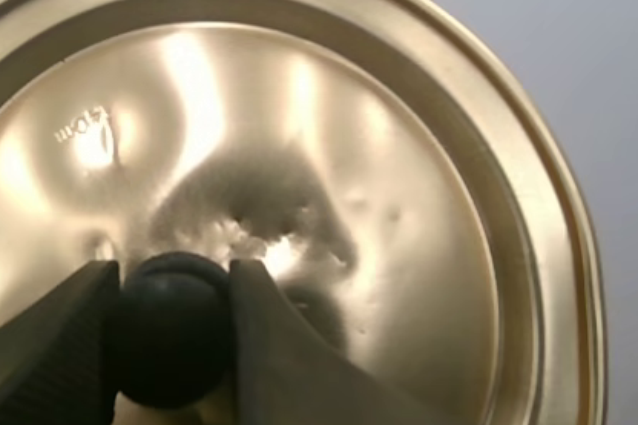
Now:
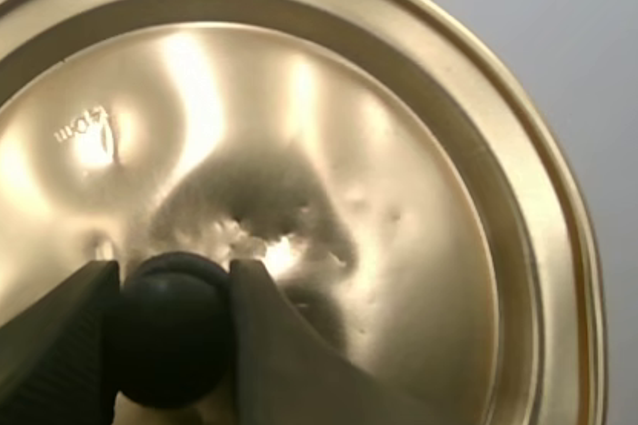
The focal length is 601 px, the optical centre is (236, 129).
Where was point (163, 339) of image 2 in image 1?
[162, 344]
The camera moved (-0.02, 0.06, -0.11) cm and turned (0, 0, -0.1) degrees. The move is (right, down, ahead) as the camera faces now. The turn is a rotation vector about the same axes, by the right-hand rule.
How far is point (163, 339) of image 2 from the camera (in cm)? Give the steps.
In image 1: (162, 344)
Lens distortion: small
Corrected for the turn = (162, 344) rotated by (0, 0, 0.1) degrees = (162, 344)
Shift in y = 344 − 339 = 5 px, too small to triangulate
Depth by eye ≈ 11.7 cm
